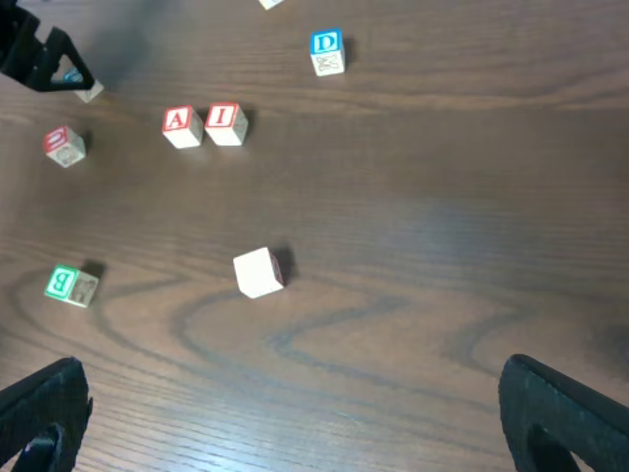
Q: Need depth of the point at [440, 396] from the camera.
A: Depth: 0.309 metres.
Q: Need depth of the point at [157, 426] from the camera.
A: Depth: 0.344 metres.
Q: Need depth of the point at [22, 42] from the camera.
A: Depth: 0.389 metres.
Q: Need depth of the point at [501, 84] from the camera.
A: Depth: 0.393 metres.
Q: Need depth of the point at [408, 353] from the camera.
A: Depth: 0.325 metres.
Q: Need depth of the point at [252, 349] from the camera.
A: Depth: 0.351 metres.
